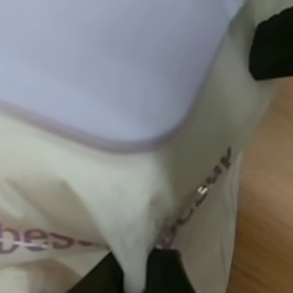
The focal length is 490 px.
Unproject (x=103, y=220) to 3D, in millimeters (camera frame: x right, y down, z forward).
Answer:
(-9, 15, 103)

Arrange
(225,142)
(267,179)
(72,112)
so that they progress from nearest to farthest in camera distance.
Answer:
(72,112) → (225,142) → (267,179)

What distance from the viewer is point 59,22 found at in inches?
4.06

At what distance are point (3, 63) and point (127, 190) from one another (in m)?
0.035

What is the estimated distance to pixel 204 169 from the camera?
118 millimetres

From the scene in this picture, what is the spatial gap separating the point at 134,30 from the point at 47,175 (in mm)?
36

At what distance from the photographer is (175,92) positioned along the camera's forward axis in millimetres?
100

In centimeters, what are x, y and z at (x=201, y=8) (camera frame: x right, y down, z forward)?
(1.2, -3.1, 10.7)

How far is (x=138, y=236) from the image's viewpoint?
10.4 centimetres

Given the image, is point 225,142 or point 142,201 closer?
point 142,201

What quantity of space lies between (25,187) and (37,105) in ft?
0.064

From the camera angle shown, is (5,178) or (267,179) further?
(267,179)

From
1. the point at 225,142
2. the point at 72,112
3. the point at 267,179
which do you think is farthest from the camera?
the point at 267,179

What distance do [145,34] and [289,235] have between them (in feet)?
0.327

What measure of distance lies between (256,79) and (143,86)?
39mm

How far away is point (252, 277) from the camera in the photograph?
0.159 metres

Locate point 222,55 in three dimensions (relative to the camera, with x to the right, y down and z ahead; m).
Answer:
(0.018, -0.021, 0.110)

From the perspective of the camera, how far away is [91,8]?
0.105m

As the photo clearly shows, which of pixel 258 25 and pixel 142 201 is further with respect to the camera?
pixel 258 25

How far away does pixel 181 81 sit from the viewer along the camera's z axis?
10.1 centimetres

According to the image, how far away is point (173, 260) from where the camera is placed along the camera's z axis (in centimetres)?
11.0

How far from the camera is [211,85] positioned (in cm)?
11.1

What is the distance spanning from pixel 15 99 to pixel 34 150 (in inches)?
0.44
